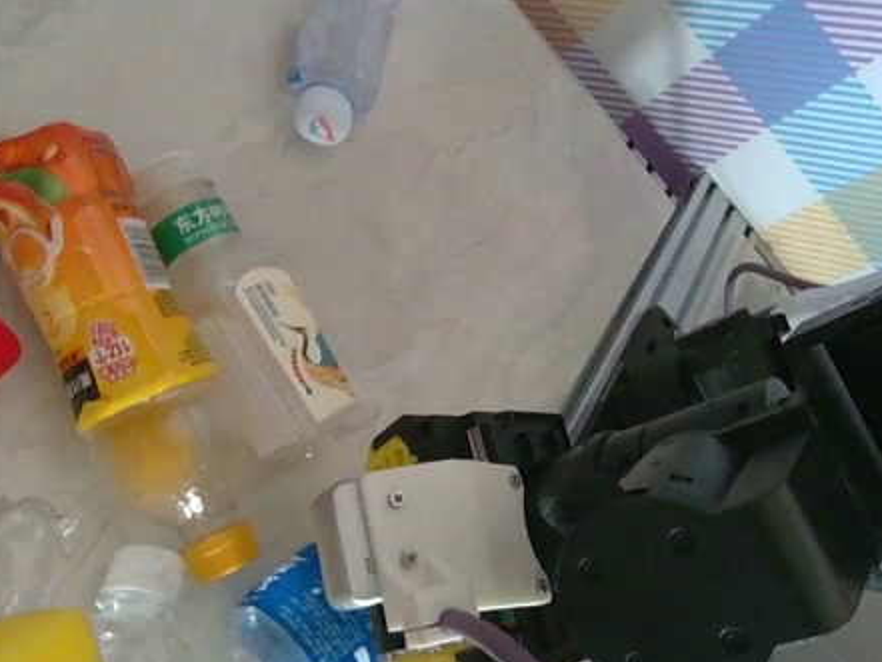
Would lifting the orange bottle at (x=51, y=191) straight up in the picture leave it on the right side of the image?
No.
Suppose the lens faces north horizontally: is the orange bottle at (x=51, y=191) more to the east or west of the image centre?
West.
